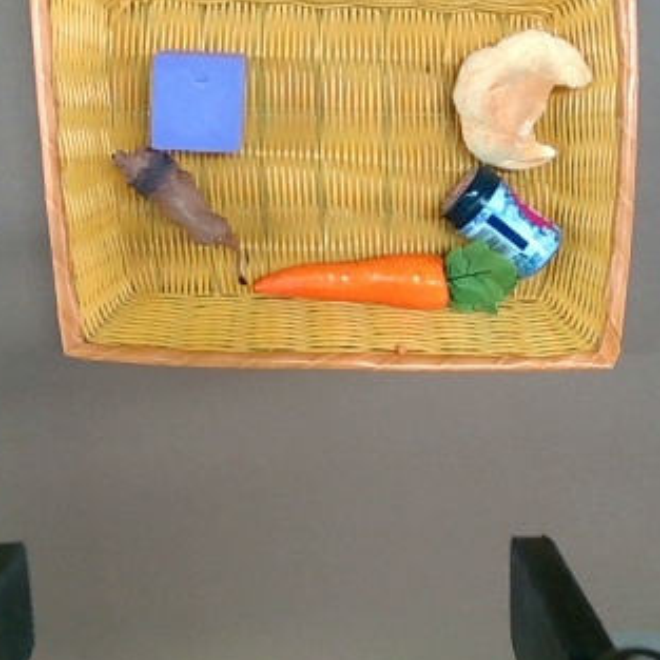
Which side of the small blue can at x=483, y=209 is the midpoint between the small blue can at x=483, y=209 and the purple cube at x=199, y=102, left or right?
Options: left | right
left
Which one would leave more free room on a small plate if set down on it, the yellow basket at x=357, y=30 or the purple cube at x=199, y=102?
Options: the purple cube | the yellow basket
the purple cube
To drag the purple cube at x=199, y=102 away from the centre of the photo, which way should it be pulled, right or left?
Options: right | left
left
